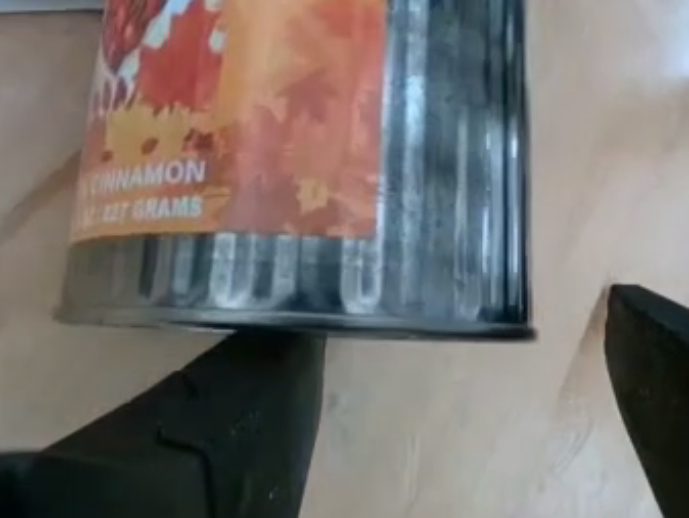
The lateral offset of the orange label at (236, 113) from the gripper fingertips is 1 in left.
